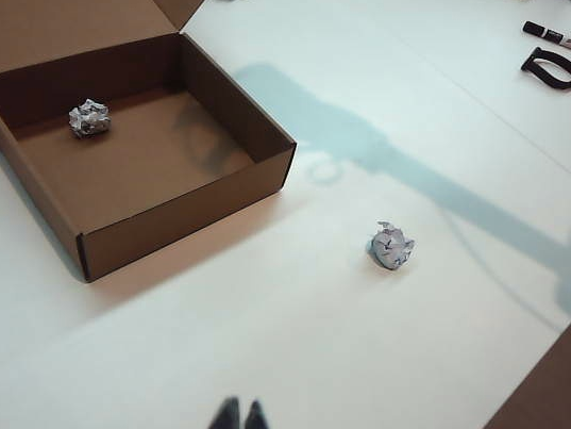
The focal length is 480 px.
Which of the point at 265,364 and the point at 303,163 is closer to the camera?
the point at 265,364

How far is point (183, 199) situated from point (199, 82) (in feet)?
0.64

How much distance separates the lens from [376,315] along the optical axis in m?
0.42

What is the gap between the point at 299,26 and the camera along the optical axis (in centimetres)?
69.2

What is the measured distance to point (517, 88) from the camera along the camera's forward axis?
714 mm

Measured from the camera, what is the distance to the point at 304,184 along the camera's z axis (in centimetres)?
50.4

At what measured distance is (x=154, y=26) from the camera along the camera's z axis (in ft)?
1.68

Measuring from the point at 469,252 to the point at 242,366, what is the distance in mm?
265

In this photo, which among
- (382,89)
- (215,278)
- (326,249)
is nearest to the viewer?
(215,278)

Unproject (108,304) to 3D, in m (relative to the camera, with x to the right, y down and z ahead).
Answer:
(-0.138, 0.071, 0.378)

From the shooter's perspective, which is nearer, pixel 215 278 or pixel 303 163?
pixel 215 278

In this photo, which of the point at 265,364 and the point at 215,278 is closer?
the point at 265,364

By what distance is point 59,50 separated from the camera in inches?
18.07

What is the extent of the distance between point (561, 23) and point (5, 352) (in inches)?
39.44

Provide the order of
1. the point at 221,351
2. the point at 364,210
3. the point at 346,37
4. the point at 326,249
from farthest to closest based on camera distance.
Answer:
the point at 346,37, the point at 364,210, the point at 326,249, the point at 221,351

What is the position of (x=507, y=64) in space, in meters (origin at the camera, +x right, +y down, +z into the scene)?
(0.344, -0.232, 0.754)

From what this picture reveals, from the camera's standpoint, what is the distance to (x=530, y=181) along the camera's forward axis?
1.921ft

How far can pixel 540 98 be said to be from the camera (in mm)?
712

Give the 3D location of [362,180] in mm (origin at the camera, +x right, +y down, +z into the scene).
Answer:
(83, -37, 525)

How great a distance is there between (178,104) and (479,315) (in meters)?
0.38

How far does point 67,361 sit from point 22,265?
9.1cm

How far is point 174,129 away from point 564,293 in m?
0.43

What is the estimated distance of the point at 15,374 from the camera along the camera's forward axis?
0.33 meters
